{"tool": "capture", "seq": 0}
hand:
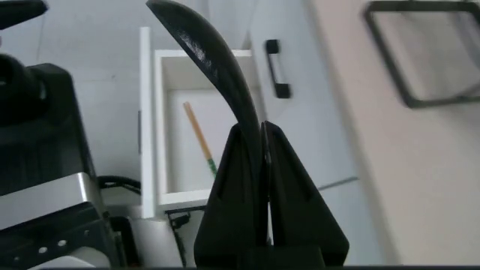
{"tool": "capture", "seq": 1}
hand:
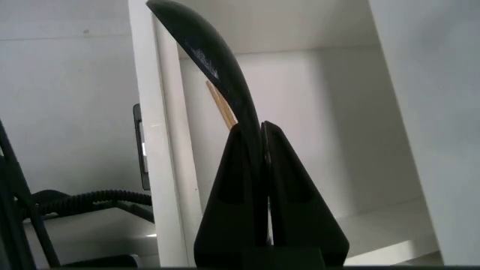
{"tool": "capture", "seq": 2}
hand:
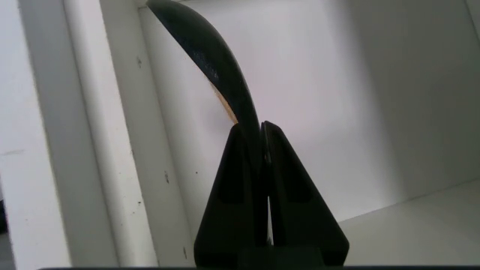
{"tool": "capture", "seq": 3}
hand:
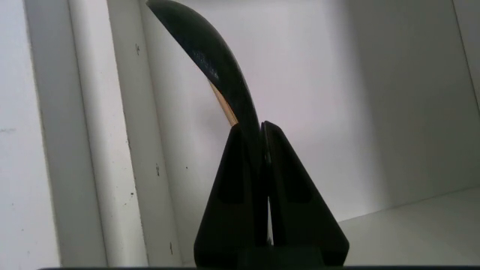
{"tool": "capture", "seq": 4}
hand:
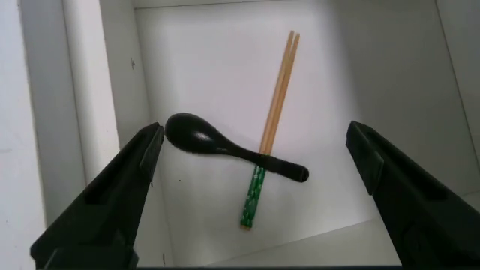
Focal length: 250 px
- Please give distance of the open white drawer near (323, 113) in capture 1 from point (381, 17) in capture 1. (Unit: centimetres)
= 18.1
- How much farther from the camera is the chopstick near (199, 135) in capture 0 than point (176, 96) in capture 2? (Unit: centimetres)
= 35.1
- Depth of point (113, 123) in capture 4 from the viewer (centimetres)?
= 12.5
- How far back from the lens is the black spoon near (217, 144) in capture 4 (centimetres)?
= 24.2
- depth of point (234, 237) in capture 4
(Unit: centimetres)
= 25.2
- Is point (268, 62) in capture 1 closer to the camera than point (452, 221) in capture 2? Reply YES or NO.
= NO
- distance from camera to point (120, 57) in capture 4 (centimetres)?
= 15.8
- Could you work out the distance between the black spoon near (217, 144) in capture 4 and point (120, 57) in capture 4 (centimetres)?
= 11.8
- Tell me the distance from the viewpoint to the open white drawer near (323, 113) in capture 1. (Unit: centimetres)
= 38.5
